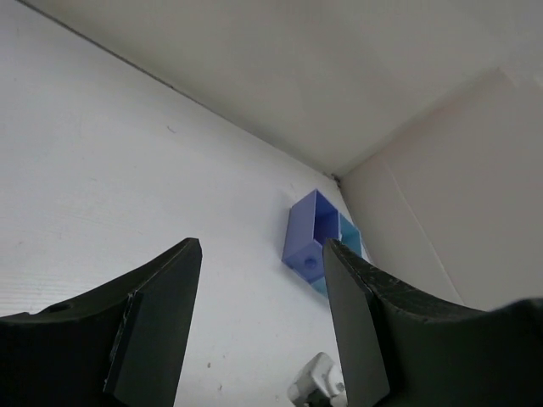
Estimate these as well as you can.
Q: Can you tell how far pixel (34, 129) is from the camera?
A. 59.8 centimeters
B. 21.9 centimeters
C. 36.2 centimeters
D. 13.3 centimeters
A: C
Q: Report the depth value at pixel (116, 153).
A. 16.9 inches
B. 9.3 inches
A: A
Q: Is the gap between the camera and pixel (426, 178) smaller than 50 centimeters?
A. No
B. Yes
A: A
